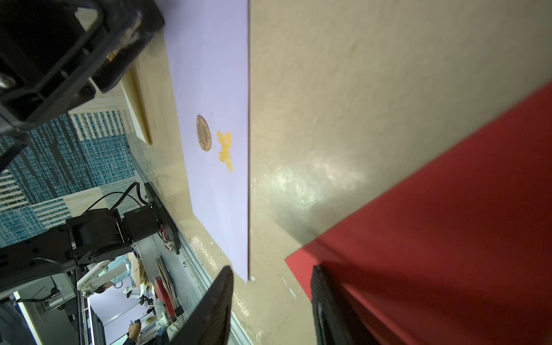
1. How far laterally do the gripper fingers have to travel to be aligned with the round gold sticker?
5.4 centimetres left, roughly.
2. Is the gripper more to the left than the red sheet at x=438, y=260 is? Answer yes or no.
Yes
3. how far in front of the tool tip is the round gold sticker, along the approach
8.2 centimetres ahead.
